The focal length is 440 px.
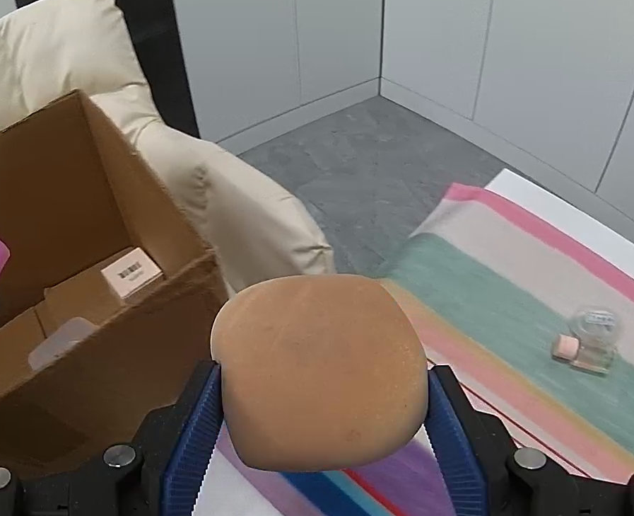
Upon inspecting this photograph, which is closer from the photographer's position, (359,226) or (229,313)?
(229,313)

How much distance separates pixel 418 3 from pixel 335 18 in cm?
27.9

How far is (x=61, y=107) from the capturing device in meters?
0.344

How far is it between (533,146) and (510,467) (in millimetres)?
1313

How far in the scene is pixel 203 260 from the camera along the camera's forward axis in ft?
0.705

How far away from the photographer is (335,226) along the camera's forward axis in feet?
3.706

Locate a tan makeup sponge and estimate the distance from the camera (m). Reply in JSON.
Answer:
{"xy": [317, 372], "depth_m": 0.109}

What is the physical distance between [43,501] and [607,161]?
1.286m

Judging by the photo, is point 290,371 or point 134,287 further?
point 134,287

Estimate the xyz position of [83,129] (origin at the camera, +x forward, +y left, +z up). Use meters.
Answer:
(0.373, 0.230, 0.127)

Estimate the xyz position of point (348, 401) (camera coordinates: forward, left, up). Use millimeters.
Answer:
(106, -8, -36)

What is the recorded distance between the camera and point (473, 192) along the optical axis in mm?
501

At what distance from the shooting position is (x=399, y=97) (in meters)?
1.522

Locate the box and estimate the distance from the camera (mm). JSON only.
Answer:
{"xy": [62, 167], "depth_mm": 380}

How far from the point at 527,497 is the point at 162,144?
1.664 ft

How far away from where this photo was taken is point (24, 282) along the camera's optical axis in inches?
16.37

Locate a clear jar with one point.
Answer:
(589, 345)

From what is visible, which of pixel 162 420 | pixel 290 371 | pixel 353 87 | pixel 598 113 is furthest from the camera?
pixel 353 87

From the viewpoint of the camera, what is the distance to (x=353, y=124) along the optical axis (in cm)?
145.7

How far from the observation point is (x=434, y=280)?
0.410m
